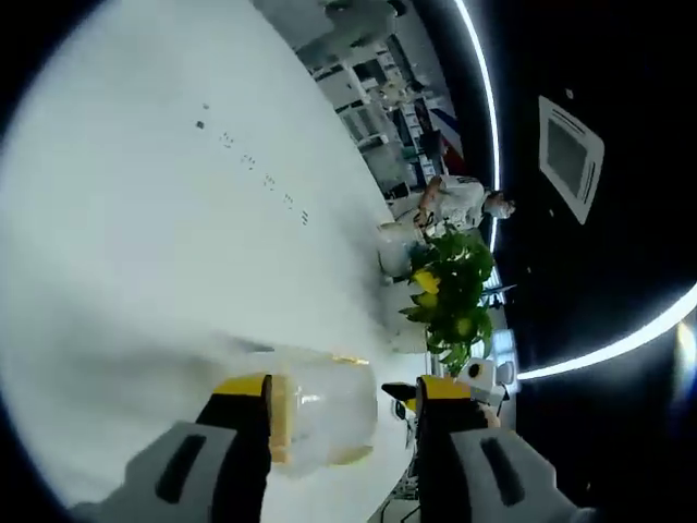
please estimate depth for the white table located at (163, 218)
Tell me briefly.
I'd say 138 mm.
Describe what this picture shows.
A gripper with yellow-tipped fingers is at a clear container on a white table, with potted greenery, a person and bright strip lights in the background.
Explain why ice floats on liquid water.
Ice floats because it is less dense than liquid water.
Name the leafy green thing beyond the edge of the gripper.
a potted plant
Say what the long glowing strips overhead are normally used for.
They are used to light up a room.
Give the 3D distance separating the white table located at (163, 218) and the person located at (460, 202). Tell me briefly.
It's about 1351 mm.
